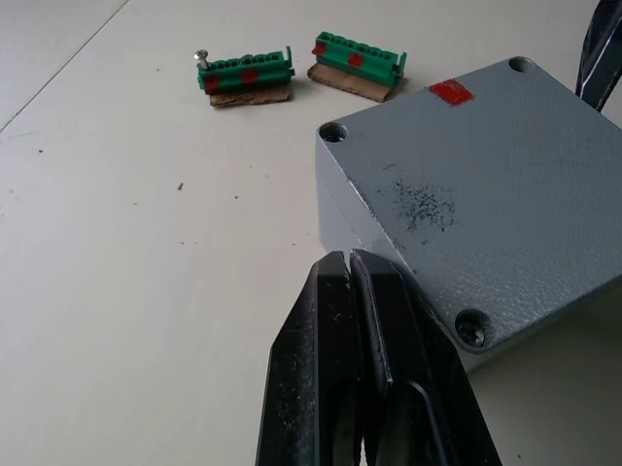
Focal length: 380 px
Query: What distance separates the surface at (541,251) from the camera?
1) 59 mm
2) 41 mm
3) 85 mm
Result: 3
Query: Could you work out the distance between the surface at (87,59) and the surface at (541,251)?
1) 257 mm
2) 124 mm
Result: 1
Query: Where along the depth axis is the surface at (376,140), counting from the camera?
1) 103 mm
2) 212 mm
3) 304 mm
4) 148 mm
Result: 1
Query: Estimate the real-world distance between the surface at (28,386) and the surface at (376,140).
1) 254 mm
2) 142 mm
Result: 2
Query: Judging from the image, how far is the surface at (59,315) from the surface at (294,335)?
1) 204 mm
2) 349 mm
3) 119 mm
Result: 3
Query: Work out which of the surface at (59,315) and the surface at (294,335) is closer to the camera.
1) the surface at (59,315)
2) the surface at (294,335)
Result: 2
